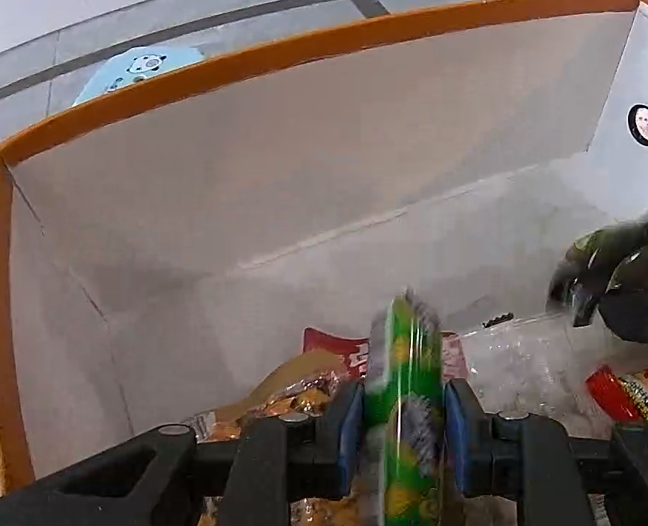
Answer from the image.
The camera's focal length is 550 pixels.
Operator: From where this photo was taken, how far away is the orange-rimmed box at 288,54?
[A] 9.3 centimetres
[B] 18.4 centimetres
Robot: [B]
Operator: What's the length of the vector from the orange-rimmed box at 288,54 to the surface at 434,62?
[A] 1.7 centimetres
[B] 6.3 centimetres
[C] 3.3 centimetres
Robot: [B]
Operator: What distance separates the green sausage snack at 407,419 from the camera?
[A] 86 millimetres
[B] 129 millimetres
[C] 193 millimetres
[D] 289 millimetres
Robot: [B]
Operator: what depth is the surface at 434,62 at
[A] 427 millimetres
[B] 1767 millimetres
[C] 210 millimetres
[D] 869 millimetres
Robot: [C]
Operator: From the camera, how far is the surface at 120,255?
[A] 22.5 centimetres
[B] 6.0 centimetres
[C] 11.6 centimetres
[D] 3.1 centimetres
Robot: [A]
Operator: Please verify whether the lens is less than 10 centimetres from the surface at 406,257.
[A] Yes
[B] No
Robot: [B]
